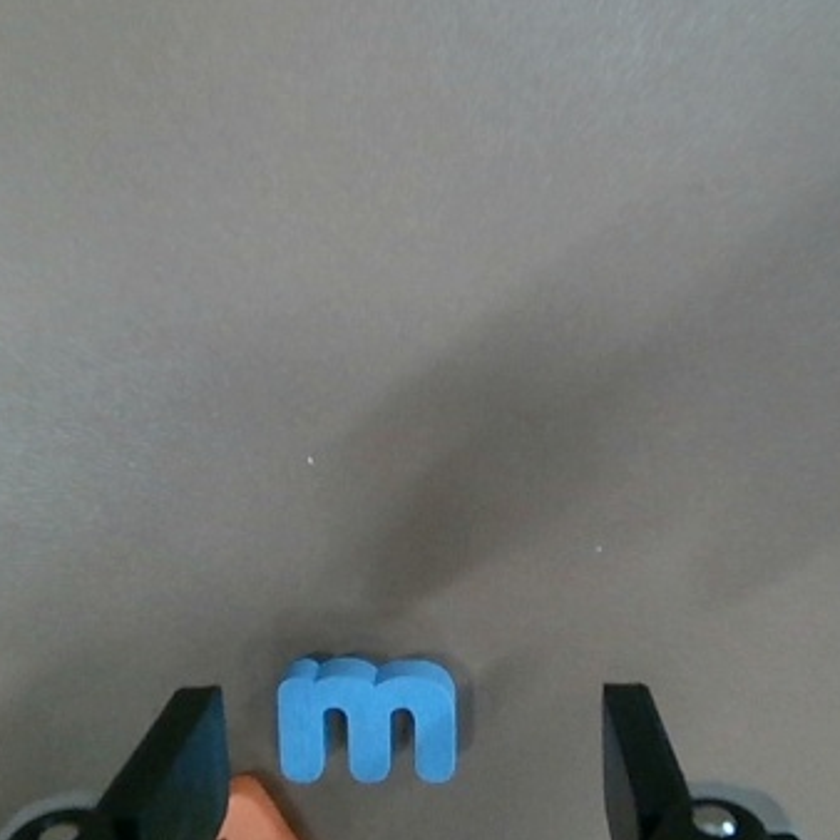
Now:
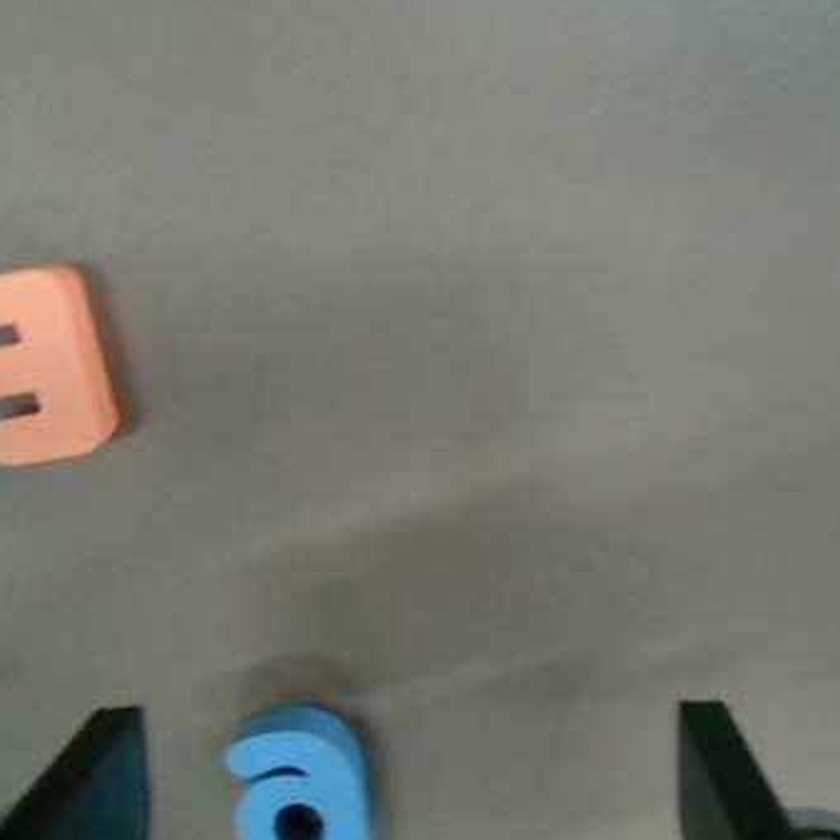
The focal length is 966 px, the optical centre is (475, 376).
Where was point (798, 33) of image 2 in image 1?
[735, 443]
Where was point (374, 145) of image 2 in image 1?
[442, 622]
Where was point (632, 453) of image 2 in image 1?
[714, 776]
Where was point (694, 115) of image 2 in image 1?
[676, 525]
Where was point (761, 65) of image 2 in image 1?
[714, 475]
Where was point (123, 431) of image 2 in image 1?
out of view
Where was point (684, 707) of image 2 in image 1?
on the gripper
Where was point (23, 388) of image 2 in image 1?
out of view
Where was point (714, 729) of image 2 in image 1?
on the gripper
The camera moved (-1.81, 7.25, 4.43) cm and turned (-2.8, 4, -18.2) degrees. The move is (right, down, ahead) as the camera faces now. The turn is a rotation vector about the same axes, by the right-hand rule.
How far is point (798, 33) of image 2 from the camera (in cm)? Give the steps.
Match in image 1: (735, 443)
Lens distortion: small
Without the rotation = (735, 443) rotated by (2.8, -4, 18.2) degrees = (638, 462)
Parallax in y = 462 - 33 = 429 px
Pixels from centre = 462 - 376 = 86 px
Depth = (focal length × move down - pixels from centre × move ahead) / parallax = (966 × 7.25 - 86 × 4.43) / 429 = (7003.5 - 380.98) / 429 = 6622.52 / 429 = 15.4 cm
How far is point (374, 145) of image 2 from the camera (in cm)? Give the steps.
Match in image 1: (442, 622)
Lens distortion: small
Without the rotation = (442, 622) rotated by (2.8, -4, 18.2) degrees = (308, 542)
Parallax in y = 542 - 145 = 397 px
Pixels from centre = 542 - 376 = 166 px
Depth = (focal length × move down - pixels from centre × move ahead) / parallax = (966 × 7.25 - 166 × 4.43) / 397 = (7003.5 - 735.38) / 397 = 6268.12 / 397 = 15.8 cm
